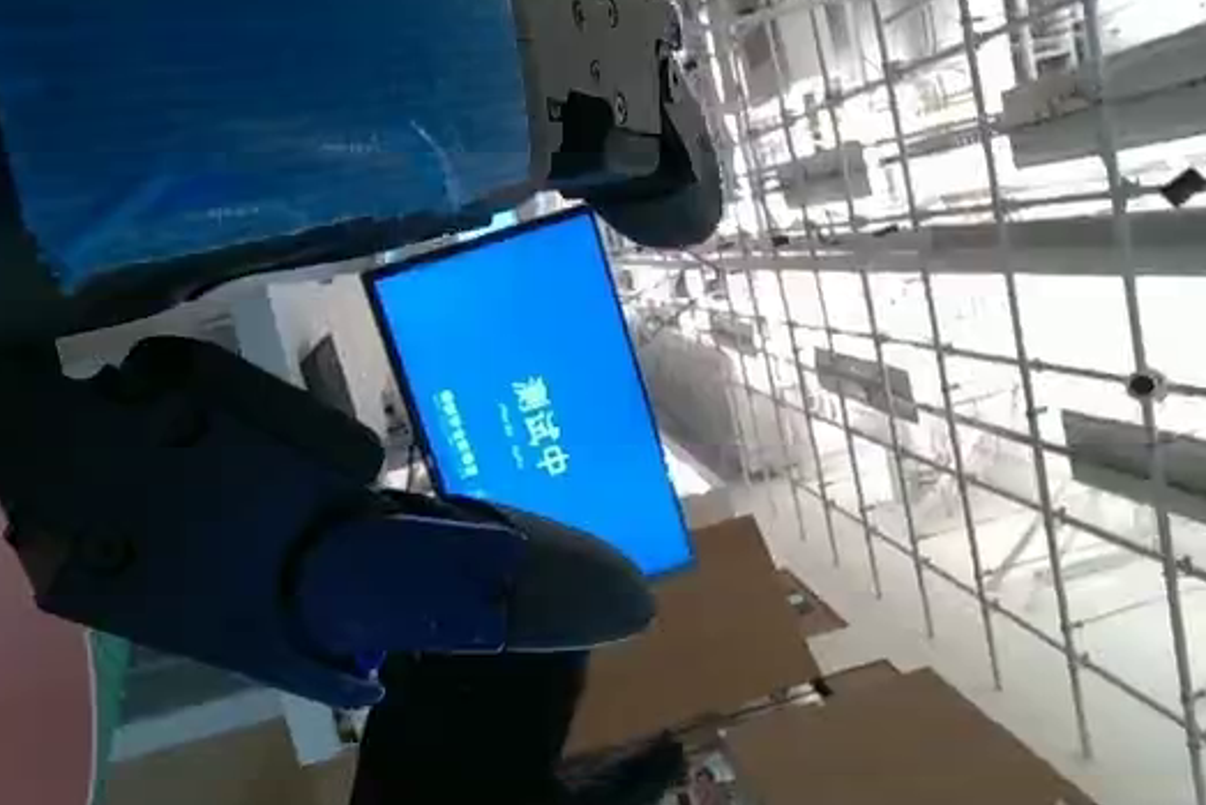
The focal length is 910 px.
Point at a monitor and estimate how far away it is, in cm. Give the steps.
Location: (503, 326)
Edges: (424, 448), (643, 383)
Apparent span = √((643 - 424)² + (448 - 383)²) = 228 px
Physical span ≈ 36.7 cm
Distance = focal length · physical span / apparent span = 910 · 36.7 / 228 = 146.5 cm
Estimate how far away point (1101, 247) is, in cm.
306.7
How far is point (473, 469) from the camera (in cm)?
144.3
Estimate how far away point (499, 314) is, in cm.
141.8
